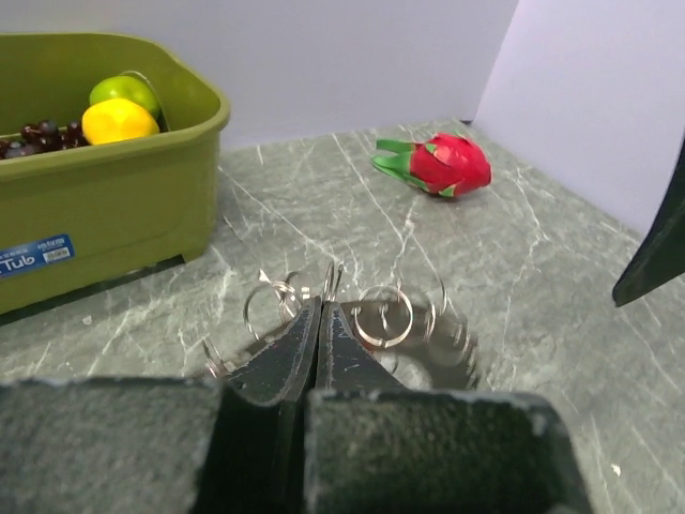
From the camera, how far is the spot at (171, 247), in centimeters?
It's 43.6 cm away.
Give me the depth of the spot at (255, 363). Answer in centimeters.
8.9 cm, roughly.
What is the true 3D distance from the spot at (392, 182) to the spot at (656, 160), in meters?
They're about 0.436 m apart.
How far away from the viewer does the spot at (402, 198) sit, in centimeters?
Roughly 64.6 cm from the viewpoint.
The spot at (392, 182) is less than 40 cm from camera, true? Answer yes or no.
no
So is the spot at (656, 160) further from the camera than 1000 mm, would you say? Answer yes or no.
no
